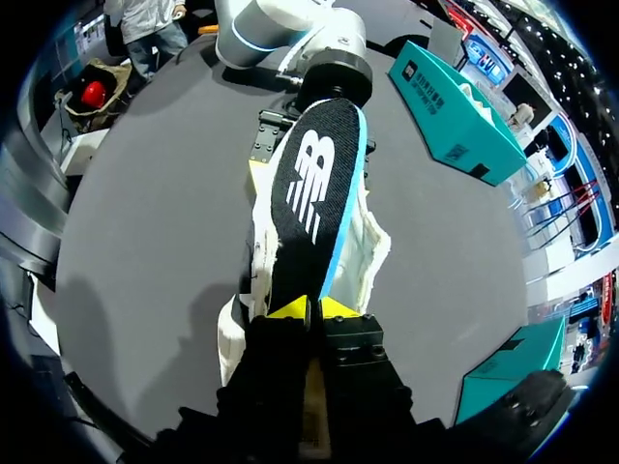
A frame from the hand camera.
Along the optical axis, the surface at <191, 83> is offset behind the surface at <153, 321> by 135 millimetres.
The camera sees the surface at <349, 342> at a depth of 75 millimetres.
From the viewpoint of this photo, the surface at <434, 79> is 300 millimetres away.
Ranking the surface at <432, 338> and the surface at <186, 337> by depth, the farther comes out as the surface at <432, 338>.
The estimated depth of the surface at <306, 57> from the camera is 204 millimetres.
